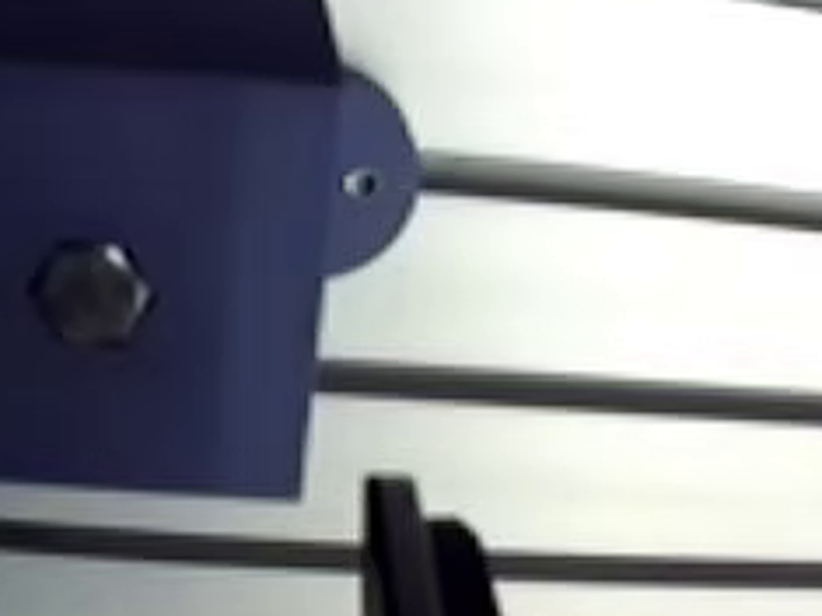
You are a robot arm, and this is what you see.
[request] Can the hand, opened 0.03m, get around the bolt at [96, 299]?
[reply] Yes
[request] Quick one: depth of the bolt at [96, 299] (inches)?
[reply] About 8.3in
